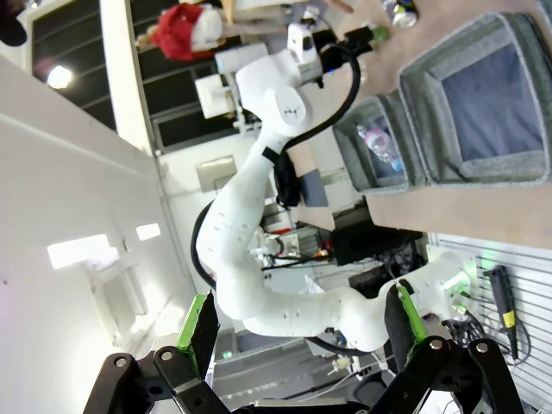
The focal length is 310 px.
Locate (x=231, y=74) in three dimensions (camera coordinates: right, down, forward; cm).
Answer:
(-69.1, -229.0, 476.9)

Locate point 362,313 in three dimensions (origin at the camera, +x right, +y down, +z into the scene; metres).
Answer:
(0.212, 0.234, 0.715)

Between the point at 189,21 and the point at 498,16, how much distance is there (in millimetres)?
3404

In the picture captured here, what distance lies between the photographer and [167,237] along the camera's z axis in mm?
5135

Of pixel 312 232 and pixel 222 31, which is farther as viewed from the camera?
pixel 222 31

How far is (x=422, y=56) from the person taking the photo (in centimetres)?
42.1

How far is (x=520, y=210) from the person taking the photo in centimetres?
40.3

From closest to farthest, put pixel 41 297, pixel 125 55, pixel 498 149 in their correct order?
pixel 498 149 < pixel 41 297 < pixel 125 55

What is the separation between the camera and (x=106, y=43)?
520.5 cm

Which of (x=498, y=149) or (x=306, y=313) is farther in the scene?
(x=306, y=313)

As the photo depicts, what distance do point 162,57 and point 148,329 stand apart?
5.275 meters

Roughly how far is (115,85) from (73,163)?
3806 millimetres

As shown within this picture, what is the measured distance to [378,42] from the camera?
25.22 inches

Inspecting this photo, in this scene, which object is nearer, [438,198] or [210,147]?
[438,198]

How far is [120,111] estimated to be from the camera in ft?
17.576

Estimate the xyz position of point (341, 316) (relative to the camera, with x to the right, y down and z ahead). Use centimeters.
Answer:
(16.6, 25.1, 74.5)

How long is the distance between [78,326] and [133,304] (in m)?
1.085

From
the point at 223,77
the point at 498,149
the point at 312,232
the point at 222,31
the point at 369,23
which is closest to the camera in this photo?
the point at 498,149

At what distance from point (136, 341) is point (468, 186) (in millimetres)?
3019

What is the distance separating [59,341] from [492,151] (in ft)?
7.213

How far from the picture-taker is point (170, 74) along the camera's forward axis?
18.789 feet

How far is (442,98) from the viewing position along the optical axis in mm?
499

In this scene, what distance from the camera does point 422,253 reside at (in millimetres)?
2293
